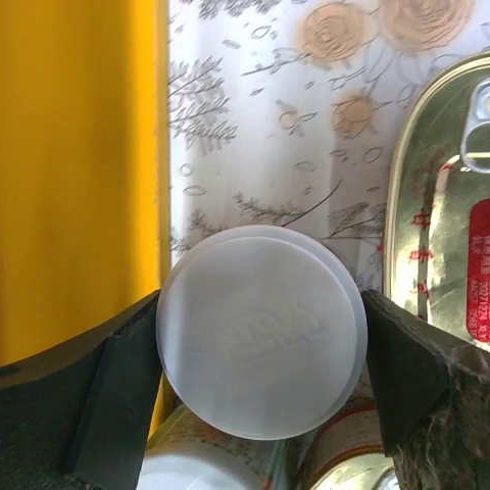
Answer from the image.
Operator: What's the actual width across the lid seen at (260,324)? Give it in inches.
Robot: 2.4 inches
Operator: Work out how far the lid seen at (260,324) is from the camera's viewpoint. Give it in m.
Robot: 0.115 meters
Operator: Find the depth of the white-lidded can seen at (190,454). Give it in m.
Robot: 0.133 meters
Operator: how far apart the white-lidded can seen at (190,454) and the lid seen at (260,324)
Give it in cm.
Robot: 5.6 centimeters
